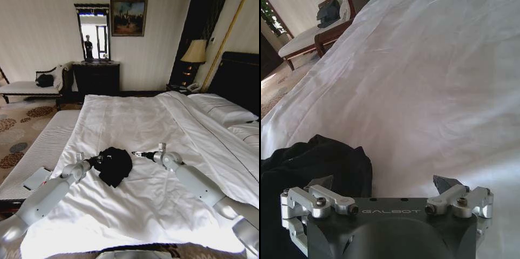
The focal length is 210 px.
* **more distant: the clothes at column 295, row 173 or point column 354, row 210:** the clothes at column 295, row 173
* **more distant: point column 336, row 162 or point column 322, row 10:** point column 322, row 10
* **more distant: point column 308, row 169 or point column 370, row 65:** point column 370, row 65
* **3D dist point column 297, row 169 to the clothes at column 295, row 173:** 0.8 centimetres
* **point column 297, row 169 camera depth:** 29.4 centimetres
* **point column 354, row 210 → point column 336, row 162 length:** 19.3 centimetres
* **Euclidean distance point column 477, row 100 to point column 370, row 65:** 33.2 centimetres
